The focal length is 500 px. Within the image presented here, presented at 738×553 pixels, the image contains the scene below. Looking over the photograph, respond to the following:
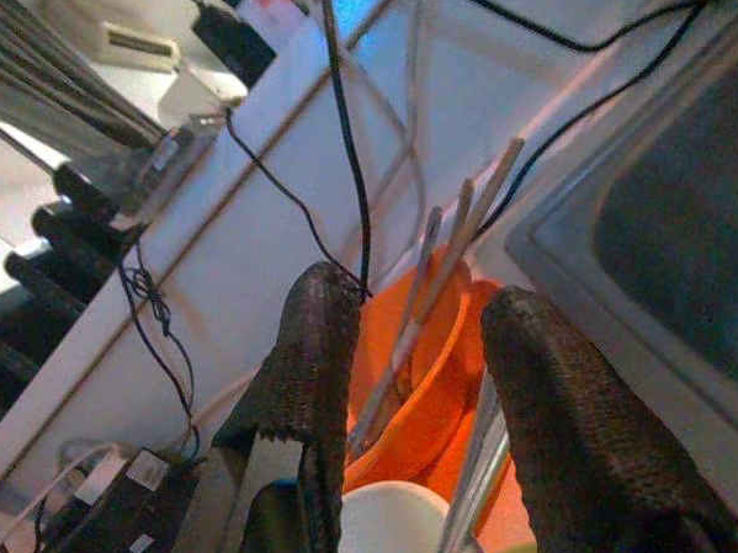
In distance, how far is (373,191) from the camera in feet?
1.428

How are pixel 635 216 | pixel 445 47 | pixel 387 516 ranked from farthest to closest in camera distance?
pixel 445 47, pixel 635 216, pixel 387 516

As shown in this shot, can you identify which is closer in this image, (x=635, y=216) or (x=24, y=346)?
(x=635, y=216)

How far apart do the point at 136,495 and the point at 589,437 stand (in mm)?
527

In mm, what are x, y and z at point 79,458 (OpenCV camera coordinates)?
(-333, 210, 573)

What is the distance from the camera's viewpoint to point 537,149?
42.5cm

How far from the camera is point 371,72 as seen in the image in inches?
16.06

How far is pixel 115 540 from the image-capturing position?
468 mm

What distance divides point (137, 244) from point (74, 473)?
0.305 m

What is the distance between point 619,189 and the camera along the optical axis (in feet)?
1.088

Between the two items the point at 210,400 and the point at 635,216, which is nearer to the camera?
the point at 635,216

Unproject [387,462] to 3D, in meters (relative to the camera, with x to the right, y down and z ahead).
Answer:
(0.008, 0.087, 0.231)

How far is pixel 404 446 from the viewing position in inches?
9.33

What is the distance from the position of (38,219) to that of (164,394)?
229 millimetres

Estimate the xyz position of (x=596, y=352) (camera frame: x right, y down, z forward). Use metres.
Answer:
(0.035, 0.012, 0.075)

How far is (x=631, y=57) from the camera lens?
0.391m

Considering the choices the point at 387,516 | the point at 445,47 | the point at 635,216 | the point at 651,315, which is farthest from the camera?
the point at 445,47

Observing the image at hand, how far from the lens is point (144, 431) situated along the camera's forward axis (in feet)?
1.847

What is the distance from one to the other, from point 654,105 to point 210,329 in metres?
0.434

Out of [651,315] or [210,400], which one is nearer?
[651,315]

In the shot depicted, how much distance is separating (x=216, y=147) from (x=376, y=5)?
17.5 centimetres

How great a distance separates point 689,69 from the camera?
0.348 meters

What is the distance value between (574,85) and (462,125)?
0.096 meters
